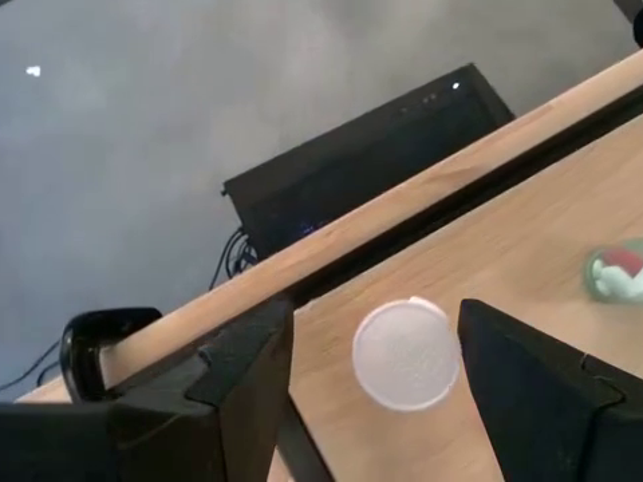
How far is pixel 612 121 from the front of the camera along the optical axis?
304mm

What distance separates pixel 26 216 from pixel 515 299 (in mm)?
1366

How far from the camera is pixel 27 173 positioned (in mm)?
1225

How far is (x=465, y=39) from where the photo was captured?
1164mm

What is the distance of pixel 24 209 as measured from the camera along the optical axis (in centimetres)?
121.1

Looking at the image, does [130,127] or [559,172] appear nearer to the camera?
[559,172]

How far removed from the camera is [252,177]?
2.246 feet

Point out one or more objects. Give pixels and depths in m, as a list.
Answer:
- white cap (407, 351): 0.157 m

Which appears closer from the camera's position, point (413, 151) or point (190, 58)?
point (413, 151)

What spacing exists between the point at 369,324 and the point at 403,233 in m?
0.158

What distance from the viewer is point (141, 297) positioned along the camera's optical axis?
1.149 meters

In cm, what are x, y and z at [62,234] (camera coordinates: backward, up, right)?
(-119.1, 1.6, -69.1)

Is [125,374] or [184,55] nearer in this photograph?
[125,374]

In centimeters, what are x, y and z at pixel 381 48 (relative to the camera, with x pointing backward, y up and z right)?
(-118.1, 52.6, 16.4)

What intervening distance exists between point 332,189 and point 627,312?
533mm

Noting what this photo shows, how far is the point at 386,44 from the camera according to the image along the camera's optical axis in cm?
118.1

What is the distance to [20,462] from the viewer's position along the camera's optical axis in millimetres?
36

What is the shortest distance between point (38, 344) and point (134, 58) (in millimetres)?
816
